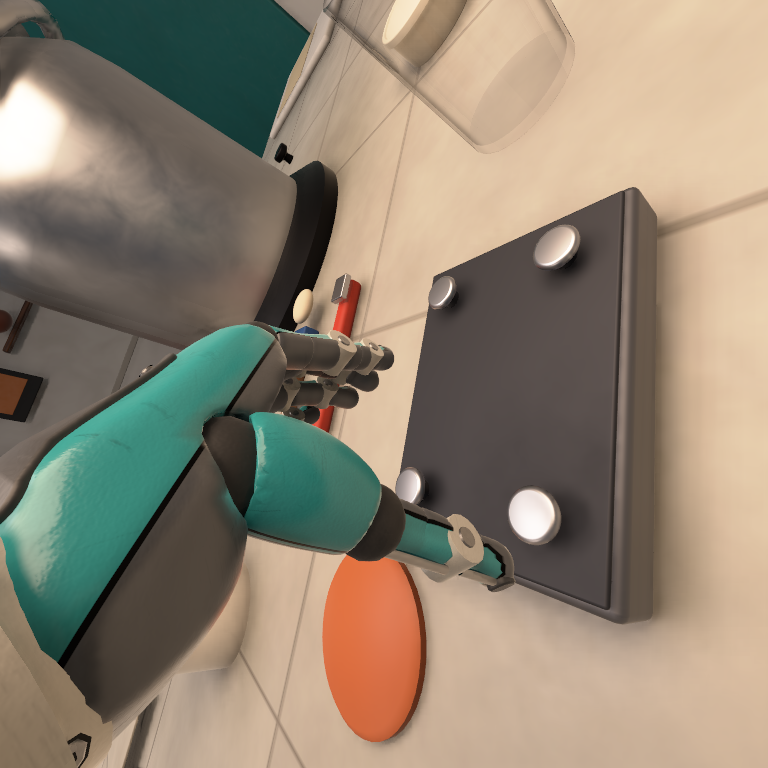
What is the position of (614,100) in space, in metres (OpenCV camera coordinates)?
(0.138, -0.170, 0.219)

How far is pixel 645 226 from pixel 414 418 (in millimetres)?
151

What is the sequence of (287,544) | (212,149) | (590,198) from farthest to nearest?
1. (212,149)
2. (590,198)
3. (287,544)

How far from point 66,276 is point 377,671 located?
586mm

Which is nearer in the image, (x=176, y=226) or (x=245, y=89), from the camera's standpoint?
(x=176, y=226)

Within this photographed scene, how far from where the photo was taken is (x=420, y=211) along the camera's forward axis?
365mm

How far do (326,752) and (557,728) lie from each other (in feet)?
0.612

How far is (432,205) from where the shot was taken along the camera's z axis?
1.150 ft

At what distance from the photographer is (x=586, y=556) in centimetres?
13.3

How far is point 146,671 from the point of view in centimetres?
4.0

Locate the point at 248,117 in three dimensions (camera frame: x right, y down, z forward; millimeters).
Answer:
(-772, -1518, 2083)

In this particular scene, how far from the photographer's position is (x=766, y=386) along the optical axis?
0.131 meters

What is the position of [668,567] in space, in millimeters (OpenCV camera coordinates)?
(107, 69, 138)

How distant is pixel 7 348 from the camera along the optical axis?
3.402 m

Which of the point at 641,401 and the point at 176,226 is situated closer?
the point at 641,401

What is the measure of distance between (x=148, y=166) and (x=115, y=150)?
0.035m

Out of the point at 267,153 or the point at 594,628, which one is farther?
the point at 267,153

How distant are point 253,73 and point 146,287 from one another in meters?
1.963

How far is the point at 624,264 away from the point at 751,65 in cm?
11.3

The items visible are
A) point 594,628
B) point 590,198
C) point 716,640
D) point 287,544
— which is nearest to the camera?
point 287,544

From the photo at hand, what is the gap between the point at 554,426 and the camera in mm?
157

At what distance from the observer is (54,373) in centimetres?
369.4

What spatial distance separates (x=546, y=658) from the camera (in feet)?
0.529
